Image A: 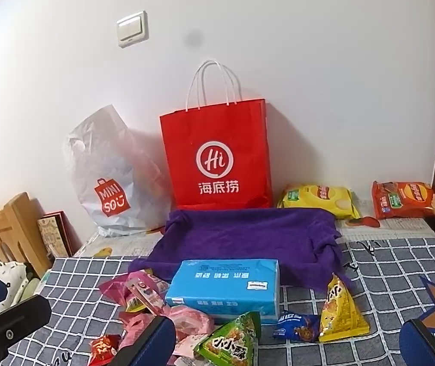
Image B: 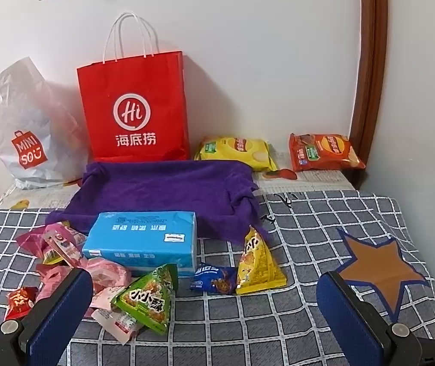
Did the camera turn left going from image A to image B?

no

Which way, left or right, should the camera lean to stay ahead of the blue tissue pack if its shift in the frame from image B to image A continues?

right

